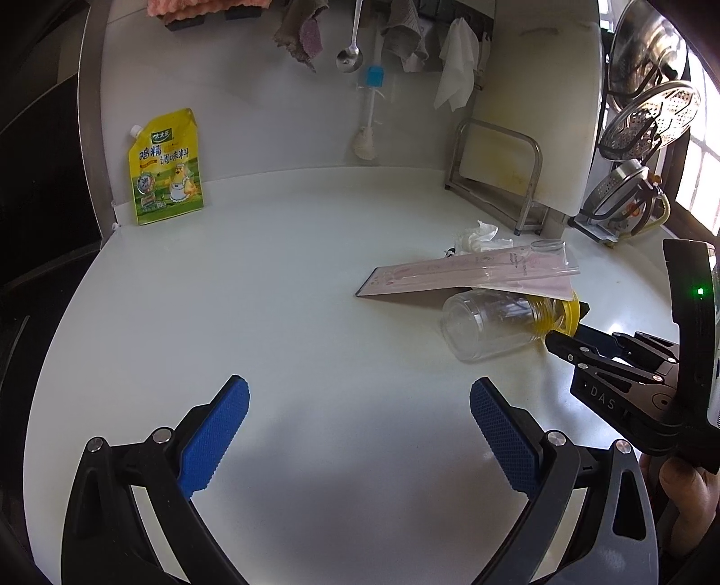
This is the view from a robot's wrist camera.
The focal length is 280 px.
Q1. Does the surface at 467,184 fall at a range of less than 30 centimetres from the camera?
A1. no

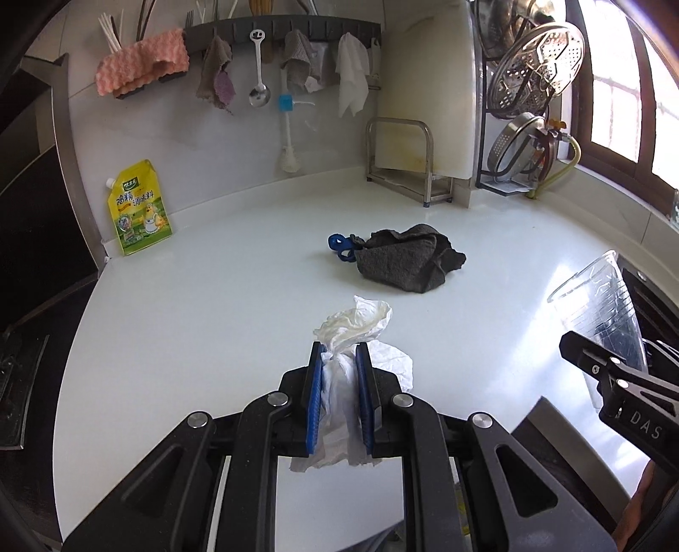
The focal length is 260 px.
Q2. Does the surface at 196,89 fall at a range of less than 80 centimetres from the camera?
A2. yes

